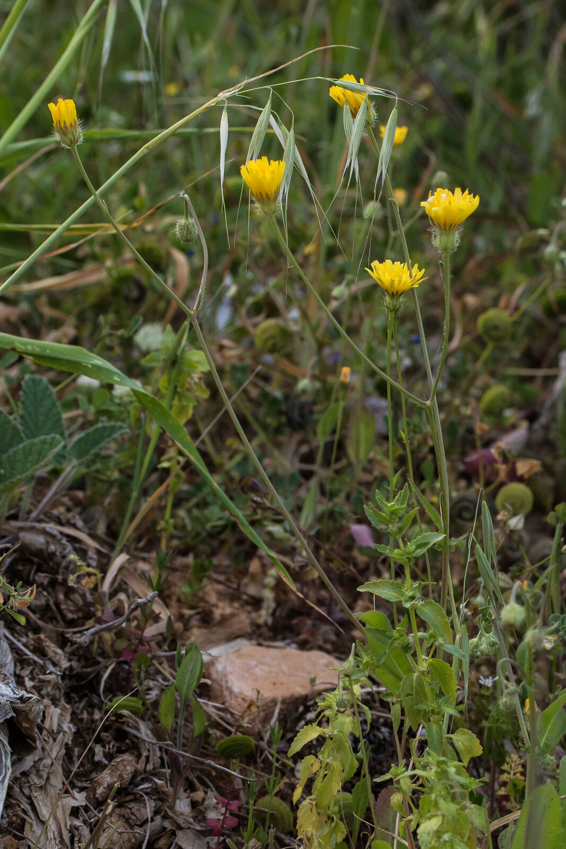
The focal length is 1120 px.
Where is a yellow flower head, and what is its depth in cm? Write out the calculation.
Pixel: (395, 277)
Endpoints: (366, 270), (425, 279)
Span in the image = √((425 − 366)² + (279 − 270)²) = 60 px
True span ≈ 2.2 cm
Depth = focal length × true span / span in the image = 1120 × 2.2 / 60 = 41.1 cm
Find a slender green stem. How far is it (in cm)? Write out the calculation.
Pixel: (432, 419)
Endpoints: (371, 131), (459, 630)
Span in the image = √((459 − 371)² + (630 − 131)²) = 507 px
True span ≈ 19.2 cm
Depth = focal length × true span / span in the image = 1120 × 19.2 / 507 = 42.4 cm
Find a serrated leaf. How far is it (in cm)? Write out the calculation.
Pixel: (41, 411)
Endpoints: (28, 374), (57, 462)
Span in the image = √((57 − 28)² + (462 − 374)²) = 93 px
True span ≈ 4.6 cm
Depth = focal length × true span / span in the image = 1120 × 4.6 / 93 = 55.4 cm
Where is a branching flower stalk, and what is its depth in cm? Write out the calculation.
Pixel: (223, 397)
Endpoints: (73, 145), (359, 631)
Span in the image = √((359 − 73)² + (631 − 145)²) = 564 px
True span ≈ 21.0 cm
Depth = focal length × true span / span in the image = 1120 × 21.0 / 564 = 41.7 cm
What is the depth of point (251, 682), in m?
0.51
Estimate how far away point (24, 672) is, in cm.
46.2
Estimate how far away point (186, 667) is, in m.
0.45
